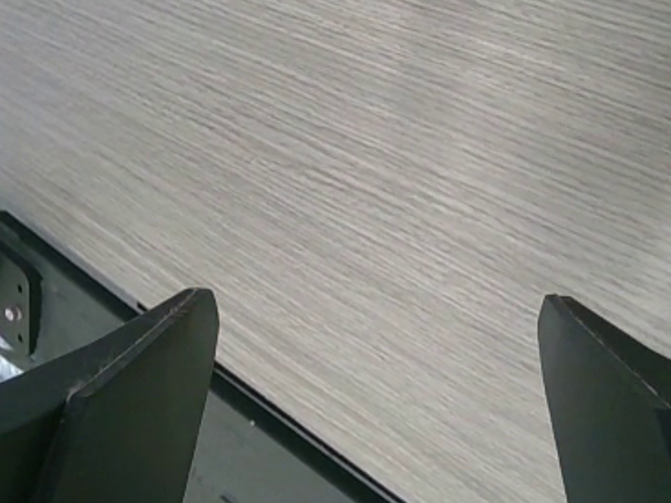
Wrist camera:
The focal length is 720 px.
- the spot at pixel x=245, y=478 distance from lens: 39 cm
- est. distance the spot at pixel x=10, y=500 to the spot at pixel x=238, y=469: 33 cm
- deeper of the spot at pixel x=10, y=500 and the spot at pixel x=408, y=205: the spot at pixel x=408, y=205
